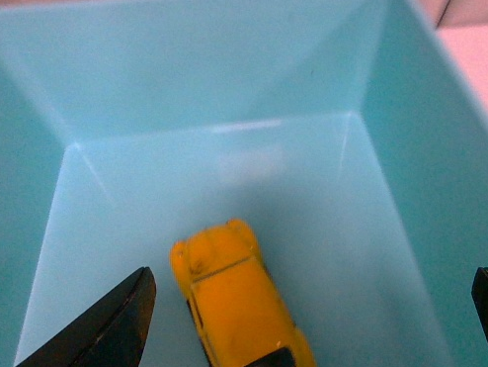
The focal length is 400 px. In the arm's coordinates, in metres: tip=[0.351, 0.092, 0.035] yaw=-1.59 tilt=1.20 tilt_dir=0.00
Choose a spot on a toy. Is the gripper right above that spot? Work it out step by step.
Toy: at (244, 321)
Spot straight below the gripper: (297, 361)
Offset right in the image ≈ -0.022 m
Offset up in the image ≈ 0.016 m
Image right, in the arm's axes = (cos(yaw), sin(yaw)) = (cos(-1.59), sin(-1.59)) = (-0.019, -1.000)
Image up, in the arm's axes = (-sin(yaw), cos(yaw)) = (1.000, -0.019)
Move = offset right × image right + offset up × image up = -0.022 × (-0.019, -1.000) + 0.016 × (1.000, -0.019) = (0.016, 0.022) m
New position = tip + move = (0.351, 0.092) + (0.016, 0.022) = (0.367, 0.114) m
Distance to move = √(0.016² + 0.022²) = 0.027 m
Lined up (within 0.02 m)? 0.027 ≥ 0.02, so no
